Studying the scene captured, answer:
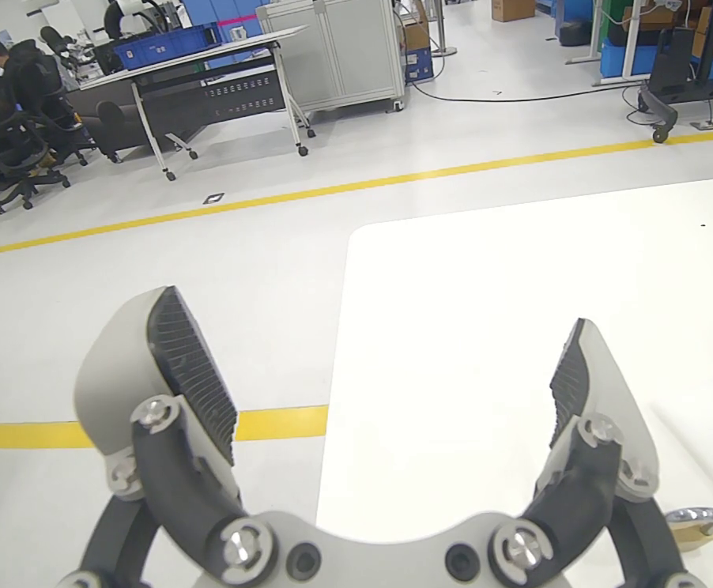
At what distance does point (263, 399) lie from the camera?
1.229 m

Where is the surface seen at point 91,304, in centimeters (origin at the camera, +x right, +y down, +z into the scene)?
(-126.4, 5.1, 186.0)

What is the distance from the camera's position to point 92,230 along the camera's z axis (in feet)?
8.182

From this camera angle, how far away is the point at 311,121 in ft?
10.122

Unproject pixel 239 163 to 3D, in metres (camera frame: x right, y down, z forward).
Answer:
(-0.829, -0.933, 2.764)

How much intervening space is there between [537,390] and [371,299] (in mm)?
189

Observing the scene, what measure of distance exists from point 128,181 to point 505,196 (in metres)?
2.789

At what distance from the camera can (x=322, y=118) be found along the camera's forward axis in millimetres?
3052

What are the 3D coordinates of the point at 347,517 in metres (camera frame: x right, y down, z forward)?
(-0.007, 0.158, 0.263)

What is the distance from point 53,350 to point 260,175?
1.482 m

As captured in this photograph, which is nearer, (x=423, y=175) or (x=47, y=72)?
(x=423, y=175)

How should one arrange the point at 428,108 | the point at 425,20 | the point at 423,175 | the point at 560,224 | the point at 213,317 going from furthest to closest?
1. the point at 425,20
2. the point at 428,108
3. the point at 423,175
4. the point at 213,317
5. the point at 560,224

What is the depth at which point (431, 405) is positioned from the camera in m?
0.308

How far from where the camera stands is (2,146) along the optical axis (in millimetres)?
3226

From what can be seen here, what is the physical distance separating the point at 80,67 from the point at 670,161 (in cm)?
425.2

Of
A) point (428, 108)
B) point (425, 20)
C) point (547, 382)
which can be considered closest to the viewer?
point (547, 382)

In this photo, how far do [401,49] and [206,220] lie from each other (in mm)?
1980

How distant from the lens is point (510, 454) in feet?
0.870

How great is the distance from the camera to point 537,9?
4.534m

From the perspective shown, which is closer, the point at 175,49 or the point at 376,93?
the point at 175,49

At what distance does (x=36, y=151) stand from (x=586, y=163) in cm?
427.4

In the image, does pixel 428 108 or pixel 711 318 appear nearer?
pixel 711 318

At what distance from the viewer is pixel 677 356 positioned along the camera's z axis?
283 millimetres
